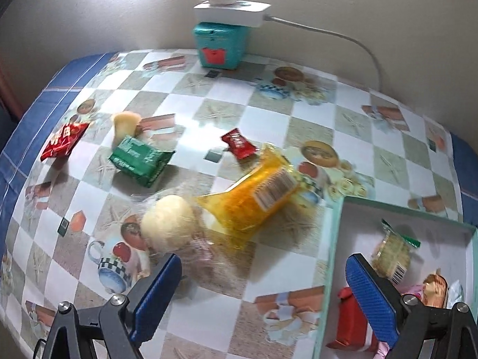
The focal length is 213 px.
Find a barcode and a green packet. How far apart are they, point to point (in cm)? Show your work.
Barcode: at (276, 188), depth ≈ 20.3 cm
Green packet: at (142, 159), depth ≈ 21.7 cm
Difference in the image plane ≈ 15.8 cm
Depth difference = 21.7 - 20.3 = 1.4 cm
Distance = √(difference in the image plane² + depth difference²) = √(15.8² + 1.4²) = 15.9 cm
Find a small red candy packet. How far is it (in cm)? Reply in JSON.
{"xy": [237, 144], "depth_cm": 24.5}
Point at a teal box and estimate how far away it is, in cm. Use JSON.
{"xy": [220, 46], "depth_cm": 27.6}
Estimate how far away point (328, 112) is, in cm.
30.3
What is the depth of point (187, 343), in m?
0.169
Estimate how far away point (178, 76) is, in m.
0.314
